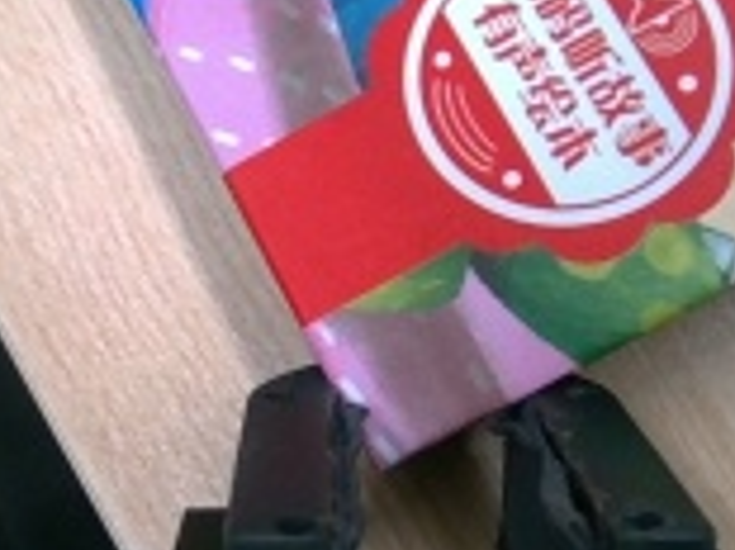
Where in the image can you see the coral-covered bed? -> No coral-covered bed in view, so I can't say.
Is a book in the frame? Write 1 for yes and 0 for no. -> 1
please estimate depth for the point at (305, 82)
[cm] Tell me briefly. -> 10.5 cm or so.
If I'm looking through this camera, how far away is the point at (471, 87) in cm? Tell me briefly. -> It's 10.3 cm away.
